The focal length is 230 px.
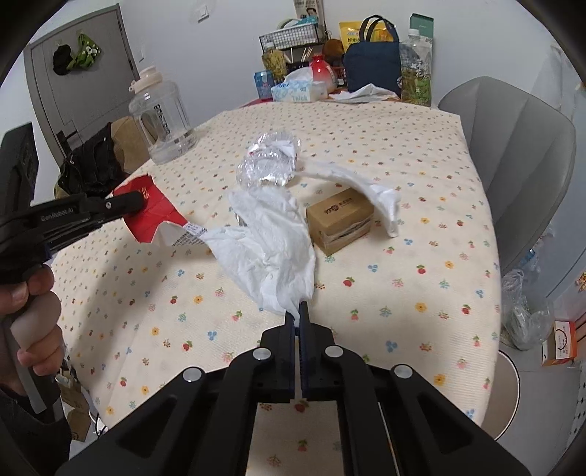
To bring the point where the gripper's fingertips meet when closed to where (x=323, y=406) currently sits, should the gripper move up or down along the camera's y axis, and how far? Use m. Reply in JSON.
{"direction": "down", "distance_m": 0.050}

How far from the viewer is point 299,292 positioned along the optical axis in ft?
0.44

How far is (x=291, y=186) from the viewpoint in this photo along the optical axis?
0.24 m

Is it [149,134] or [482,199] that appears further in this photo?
[149,134]

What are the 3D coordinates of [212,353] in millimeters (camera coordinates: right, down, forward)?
(-54, 69, 133)

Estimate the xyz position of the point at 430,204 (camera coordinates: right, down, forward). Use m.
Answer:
(0.135, -0.046, 0.189)

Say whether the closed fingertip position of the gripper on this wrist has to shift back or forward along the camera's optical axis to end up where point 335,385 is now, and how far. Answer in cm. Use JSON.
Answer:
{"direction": "back", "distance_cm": 6.4}

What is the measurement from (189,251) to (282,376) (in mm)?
170

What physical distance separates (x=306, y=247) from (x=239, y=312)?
0.214ft

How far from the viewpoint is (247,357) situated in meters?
0.07

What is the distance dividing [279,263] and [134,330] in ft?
0.48

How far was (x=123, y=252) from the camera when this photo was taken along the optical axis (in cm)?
22.7

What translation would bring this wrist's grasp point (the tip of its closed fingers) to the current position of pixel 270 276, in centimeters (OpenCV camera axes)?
(-1.5, -2.1, 0.8)

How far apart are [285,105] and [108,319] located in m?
0.61

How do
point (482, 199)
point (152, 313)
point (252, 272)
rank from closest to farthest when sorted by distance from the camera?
point (252, 272)
point (152, 313)
point (482, 199)

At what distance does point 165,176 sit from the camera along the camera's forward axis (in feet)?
1.15

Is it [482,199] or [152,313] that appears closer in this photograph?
[152,313]

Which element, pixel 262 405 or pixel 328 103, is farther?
pixel 328 103

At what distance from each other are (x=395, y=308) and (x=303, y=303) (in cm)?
6.3

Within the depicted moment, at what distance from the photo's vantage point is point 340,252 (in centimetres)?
17.1

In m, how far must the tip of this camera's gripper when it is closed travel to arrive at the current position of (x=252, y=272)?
0.04

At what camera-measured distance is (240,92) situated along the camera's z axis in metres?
0.99

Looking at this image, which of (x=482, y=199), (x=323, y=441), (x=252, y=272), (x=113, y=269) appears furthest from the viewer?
(x=113, y=269)

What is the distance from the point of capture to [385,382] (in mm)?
67

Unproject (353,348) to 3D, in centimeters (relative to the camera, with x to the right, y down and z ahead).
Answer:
(3.6, 5.8, 12.2)

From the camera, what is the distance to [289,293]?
0.13m

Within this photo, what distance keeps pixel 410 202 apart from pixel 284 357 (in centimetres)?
18.6
